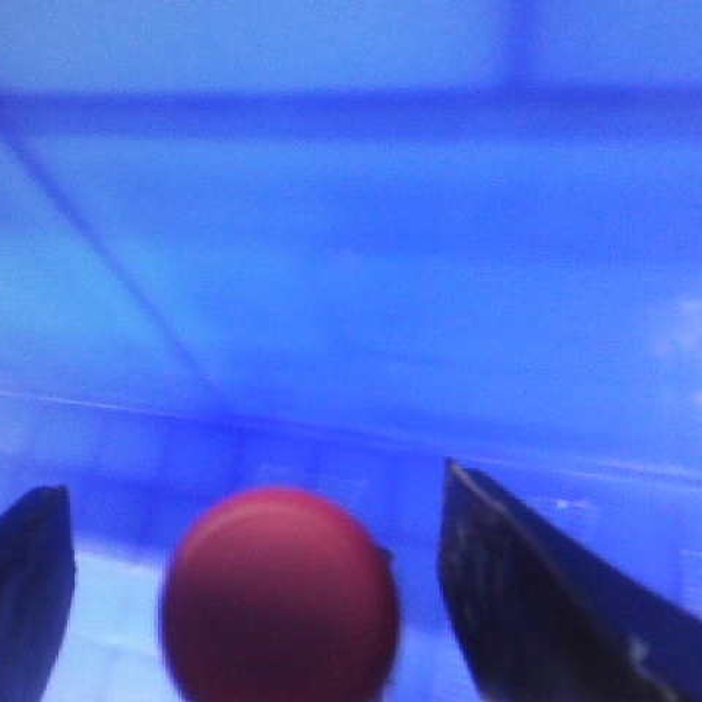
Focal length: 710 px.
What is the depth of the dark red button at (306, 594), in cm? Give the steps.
True span ≈ 3.7 cm
Endpoints: (161, 594), (398, 594)
Span in the image = 398 - 161 = 237 px
Distance from the camera = focal length × true span / span in the image = 710 × 3.7 / 237 = 11.1 cm
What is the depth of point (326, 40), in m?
0.068
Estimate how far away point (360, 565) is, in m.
0.109
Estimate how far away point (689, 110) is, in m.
0.065
